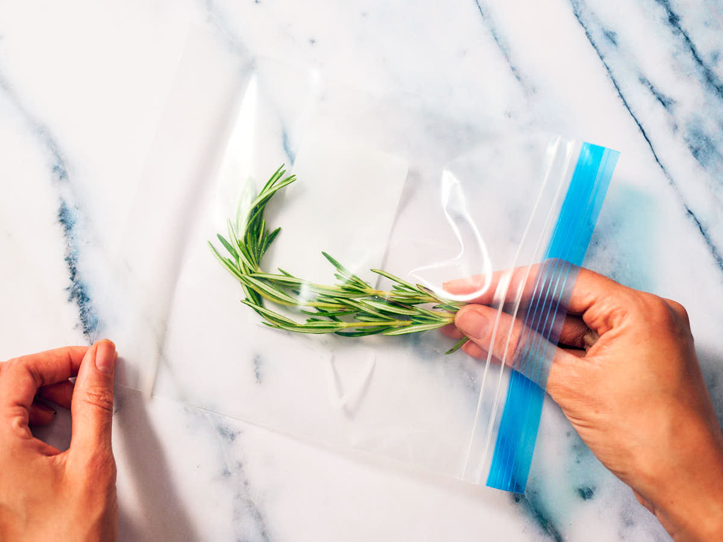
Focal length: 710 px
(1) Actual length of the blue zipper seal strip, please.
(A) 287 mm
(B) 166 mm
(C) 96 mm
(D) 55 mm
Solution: B
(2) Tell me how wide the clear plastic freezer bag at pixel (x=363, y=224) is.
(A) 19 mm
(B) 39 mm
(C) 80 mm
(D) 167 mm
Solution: D
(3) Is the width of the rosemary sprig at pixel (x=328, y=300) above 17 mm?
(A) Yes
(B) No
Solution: A
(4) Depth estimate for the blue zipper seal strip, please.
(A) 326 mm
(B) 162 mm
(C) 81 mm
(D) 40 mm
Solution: A
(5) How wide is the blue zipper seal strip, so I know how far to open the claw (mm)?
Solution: 17 mm
